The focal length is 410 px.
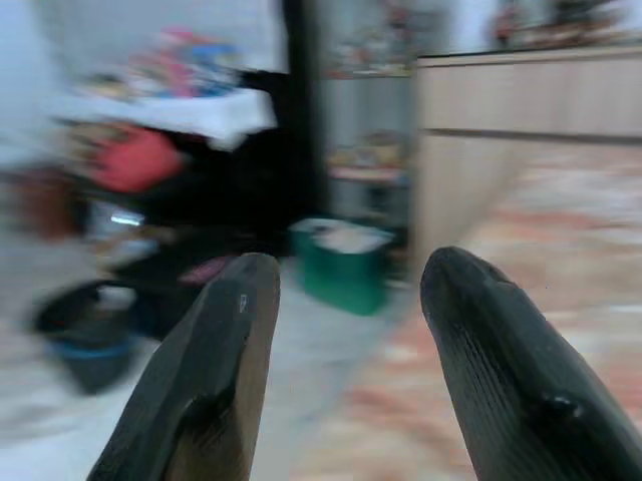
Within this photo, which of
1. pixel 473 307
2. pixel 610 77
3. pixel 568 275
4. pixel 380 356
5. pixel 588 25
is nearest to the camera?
pixel 473 307

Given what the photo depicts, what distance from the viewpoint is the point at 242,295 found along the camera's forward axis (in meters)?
0.073

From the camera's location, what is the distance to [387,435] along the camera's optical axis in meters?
0.230

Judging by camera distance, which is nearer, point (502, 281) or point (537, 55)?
point (502, 281)

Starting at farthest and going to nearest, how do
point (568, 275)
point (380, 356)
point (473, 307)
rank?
1. point (568, 275)
2. point (380, 356)
3. point (473, 307)

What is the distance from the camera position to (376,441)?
22.7cm

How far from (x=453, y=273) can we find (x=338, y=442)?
17.8cm

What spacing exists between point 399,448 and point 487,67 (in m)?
0.935

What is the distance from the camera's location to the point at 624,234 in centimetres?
43.8

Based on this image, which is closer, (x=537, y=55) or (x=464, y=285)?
(x=464, y=285)

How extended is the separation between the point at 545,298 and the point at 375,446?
8.06 inches

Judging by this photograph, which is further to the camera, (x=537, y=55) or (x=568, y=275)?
(x=537, y=55)

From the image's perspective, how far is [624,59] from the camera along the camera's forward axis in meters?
0.801

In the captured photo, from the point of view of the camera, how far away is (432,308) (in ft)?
0.309

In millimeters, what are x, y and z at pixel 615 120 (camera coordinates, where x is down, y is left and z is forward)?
(-253, -600, 836)

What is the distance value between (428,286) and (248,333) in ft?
0.164

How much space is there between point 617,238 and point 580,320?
17.9 cm

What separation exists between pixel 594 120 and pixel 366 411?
35.15 inches

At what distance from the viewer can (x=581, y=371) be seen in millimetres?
63

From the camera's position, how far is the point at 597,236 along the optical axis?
1.440 feet

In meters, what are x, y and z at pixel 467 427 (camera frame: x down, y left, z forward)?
(0.034, -0.027, 0.076)

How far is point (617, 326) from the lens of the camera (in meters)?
0.303

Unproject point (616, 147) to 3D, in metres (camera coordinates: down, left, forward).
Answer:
(-0.200, -0.612, 0.850)
